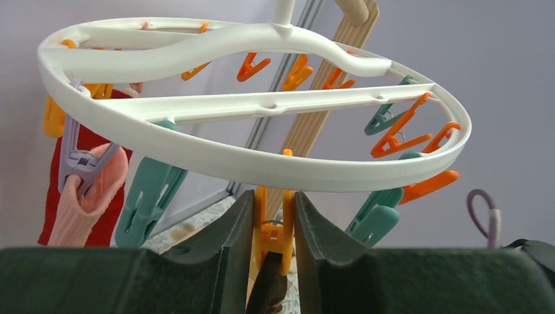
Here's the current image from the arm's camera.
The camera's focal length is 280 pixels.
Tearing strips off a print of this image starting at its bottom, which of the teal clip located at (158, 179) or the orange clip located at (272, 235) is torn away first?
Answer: the orange clip
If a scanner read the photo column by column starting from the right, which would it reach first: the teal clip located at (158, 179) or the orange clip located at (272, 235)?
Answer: the orange clip
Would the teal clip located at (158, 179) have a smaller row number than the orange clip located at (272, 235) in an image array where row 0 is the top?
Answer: yes
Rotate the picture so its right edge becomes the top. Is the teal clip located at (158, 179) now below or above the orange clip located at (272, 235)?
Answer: below
